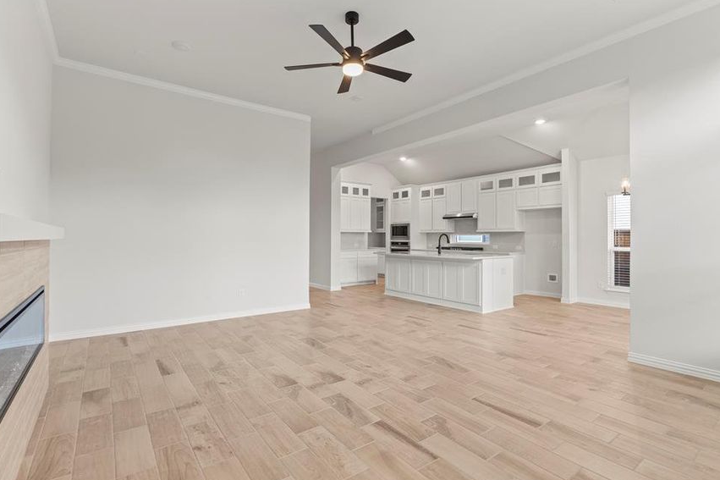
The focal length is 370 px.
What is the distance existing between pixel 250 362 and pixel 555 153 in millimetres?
6388

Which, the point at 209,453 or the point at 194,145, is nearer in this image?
the point at 209,453

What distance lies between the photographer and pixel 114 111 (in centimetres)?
445

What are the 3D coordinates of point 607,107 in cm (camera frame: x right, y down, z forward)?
(364, -193, 547)

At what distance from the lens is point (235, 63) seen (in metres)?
4.19

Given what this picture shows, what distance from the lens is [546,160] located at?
23.7ft

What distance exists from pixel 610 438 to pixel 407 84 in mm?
4148

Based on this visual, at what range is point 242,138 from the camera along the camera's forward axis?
5387 millimetres

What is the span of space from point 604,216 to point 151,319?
7.33m

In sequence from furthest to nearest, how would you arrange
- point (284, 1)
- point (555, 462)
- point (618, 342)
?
1. point (618, 342)
2. point (284, 1)
3. point (555, 462)

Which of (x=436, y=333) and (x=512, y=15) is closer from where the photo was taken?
(x=512, y=15)

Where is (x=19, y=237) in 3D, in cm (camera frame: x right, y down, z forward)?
(-131, -1, 142)

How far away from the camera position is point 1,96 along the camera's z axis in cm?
225

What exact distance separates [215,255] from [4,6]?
327 cm

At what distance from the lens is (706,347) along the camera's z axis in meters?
3.04

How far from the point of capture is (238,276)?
5.30 meters

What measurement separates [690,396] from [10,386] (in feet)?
13.7

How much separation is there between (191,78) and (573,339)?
551 centimetres

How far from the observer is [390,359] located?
3.48 metres

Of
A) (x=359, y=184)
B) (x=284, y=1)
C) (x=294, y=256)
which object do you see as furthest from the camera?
(x=359, y=184)

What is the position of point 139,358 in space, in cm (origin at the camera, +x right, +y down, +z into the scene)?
(-210, 113, 350)

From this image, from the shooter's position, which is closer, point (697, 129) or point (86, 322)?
point (697, 129)

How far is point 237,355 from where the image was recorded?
3.59m
